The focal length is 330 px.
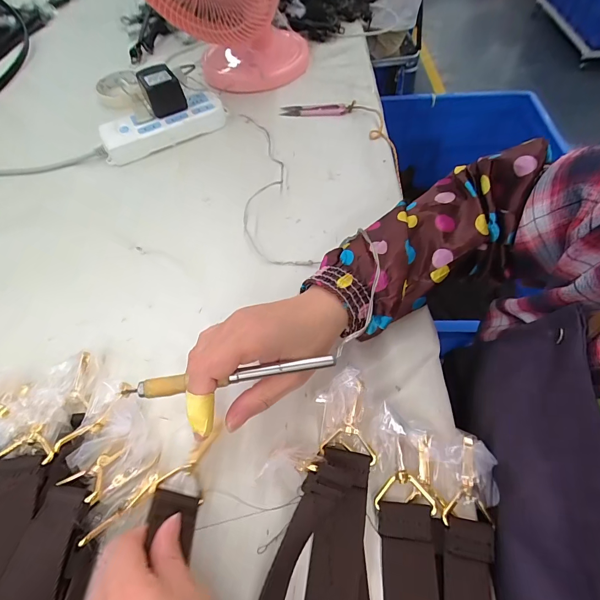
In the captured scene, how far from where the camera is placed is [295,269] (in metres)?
0.370

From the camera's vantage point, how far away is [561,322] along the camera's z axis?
224 mm

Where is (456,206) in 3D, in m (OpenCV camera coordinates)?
(0.138, -0.082, 0.294)

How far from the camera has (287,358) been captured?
0.225 meters

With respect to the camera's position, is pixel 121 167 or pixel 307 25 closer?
pixel 121 167

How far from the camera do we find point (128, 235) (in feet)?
1.325

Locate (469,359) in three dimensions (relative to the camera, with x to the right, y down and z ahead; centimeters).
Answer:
(16.1, 5.7, 31.6)

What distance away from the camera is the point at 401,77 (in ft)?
4.233

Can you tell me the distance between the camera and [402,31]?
105.9 centimetres

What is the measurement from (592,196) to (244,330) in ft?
0.807

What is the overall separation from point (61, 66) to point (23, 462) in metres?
0.753

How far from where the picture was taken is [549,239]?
255 mm

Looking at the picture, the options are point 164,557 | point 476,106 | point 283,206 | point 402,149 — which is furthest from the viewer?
point 402,149

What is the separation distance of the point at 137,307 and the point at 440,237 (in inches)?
12.13

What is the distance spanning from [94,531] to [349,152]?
0.489 m

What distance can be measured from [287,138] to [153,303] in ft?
1.016

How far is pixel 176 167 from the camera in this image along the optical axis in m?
0.468

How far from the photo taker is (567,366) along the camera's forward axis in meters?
0.205

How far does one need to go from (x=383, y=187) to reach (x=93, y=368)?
0.389 metres

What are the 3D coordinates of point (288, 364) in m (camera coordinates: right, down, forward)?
(-0.008, 0.043, 0.222)

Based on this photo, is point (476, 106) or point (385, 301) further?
point (476, 106)

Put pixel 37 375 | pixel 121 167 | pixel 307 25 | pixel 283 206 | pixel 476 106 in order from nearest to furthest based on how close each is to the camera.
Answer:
pixel 37 375 → pixel 283 206 → pixel 121 167 → pixel 307 25 → pixel 476 106

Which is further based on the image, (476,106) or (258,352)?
(476,106)
